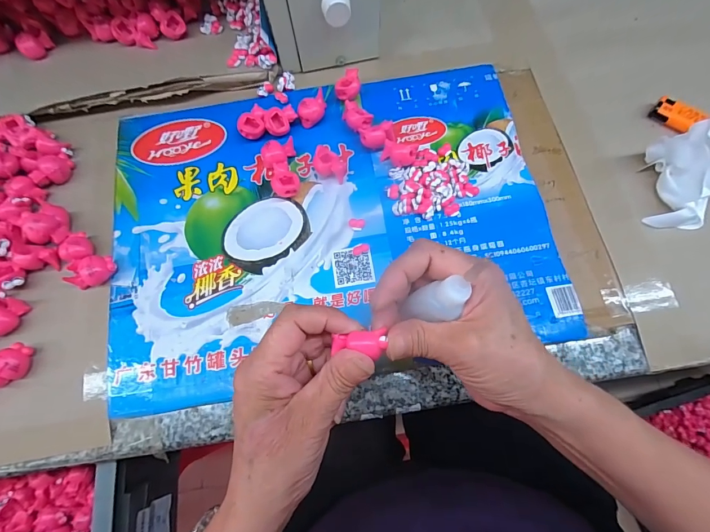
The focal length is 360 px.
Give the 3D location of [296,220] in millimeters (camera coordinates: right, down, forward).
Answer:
(-54, -43, 339)

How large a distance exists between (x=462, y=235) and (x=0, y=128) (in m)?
0.468

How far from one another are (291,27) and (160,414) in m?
0.368

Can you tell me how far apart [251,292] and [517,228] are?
244mm

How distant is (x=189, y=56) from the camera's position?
0.391 m

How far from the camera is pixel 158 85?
14.69 inches

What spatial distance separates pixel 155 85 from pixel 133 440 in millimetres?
335

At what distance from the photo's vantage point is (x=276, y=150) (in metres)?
0.343

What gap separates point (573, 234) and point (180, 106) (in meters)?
0.409

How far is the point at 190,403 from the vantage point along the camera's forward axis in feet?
0.960

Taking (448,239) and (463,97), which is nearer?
(448,239)

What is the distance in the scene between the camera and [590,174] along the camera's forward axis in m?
0.340

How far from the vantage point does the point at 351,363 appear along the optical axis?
0.206m

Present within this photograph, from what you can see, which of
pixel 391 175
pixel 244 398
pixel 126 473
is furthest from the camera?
pixel 126 473

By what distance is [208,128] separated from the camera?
378mm

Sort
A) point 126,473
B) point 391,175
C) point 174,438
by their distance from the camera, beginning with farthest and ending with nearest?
point 126,473
point 391,175
point 174,438

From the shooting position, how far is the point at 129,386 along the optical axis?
11.60 inches

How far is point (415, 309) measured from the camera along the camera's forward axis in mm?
225

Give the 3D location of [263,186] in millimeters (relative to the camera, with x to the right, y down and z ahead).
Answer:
(-88, -77, 352)

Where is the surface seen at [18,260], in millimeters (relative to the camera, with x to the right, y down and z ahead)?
(-288, -5, 311)

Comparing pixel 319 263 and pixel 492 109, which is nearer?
pixel 319 263

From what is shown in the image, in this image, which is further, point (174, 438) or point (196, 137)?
point (196, 137)

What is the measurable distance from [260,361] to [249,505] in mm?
75
